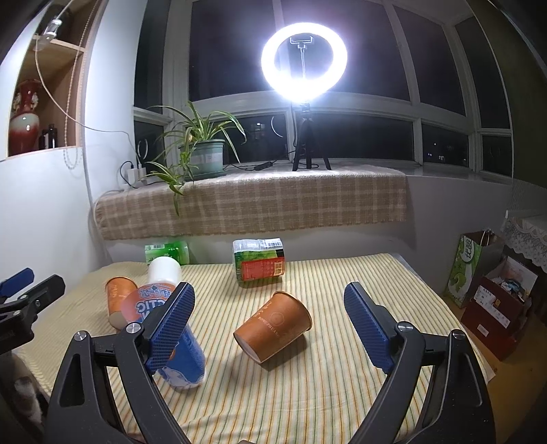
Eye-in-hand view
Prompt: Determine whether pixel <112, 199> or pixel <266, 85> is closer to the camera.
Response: Pretty sure it's pixel <112, 199>.

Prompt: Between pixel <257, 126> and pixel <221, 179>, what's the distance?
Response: Around 0.801 metres, point to point.

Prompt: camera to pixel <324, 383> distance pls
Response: That's 0.185 metres.

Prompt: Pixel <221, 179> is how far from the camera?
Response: Depth: 0.489 metres.

